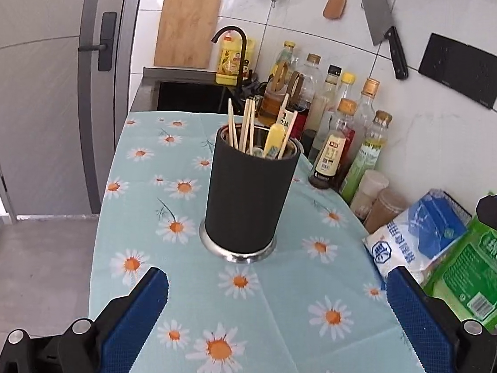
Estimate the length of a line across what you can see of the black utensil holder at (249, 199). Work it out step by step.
True size: about 10.0 cm
Edge pixels: (209, 189), (284, 204)
Size in pixels = sqrt((284 - 209)^2 + (204 - 189)^2) = 76 px
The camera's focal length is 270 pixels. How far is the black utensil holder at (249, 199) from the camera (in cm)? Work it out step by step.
Depth = focal length * true size / size in pixels = 270 * 10.0 / 76 = 35.5 cm
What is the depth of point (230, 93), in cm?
111.1
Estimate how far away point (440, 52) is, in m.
0.389
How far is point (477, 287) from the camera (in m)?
0.309
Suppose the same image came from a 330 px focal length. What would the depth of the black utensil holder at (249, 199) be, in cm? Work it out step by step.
Depth = focal length * true size / size in pixels = 330 * 10.0 / 76 = 43.4 cm
